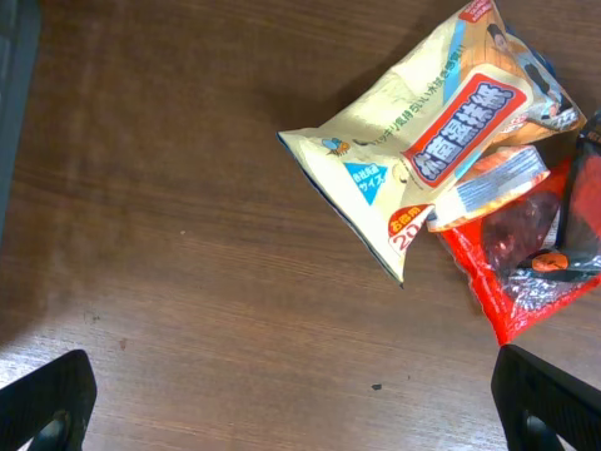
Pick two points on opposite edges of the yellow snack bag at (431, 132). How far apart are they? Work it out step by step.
Real span: about 17.8 cm
Edge pixels: (336, 210), (529, 53)
Span in the image = sqrt((529 - 336)^2 + (210 - 53)^2) = 249 px
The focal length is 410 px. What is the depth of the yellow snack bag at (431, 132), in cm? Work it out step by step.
Depth = focal length * real span / span in the image = 410 * 17.8 / 249 = 29.3 cm
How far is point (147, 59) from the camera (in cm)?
32.9
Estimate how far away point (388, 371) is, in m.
0.339
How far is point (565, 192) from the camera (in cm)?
29.1
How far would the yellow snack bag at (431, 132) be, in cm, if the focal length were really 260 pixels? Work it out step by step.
Depth = focal length * real span / span in the image = 260 * 17.8 / 249 = 18.6 cm
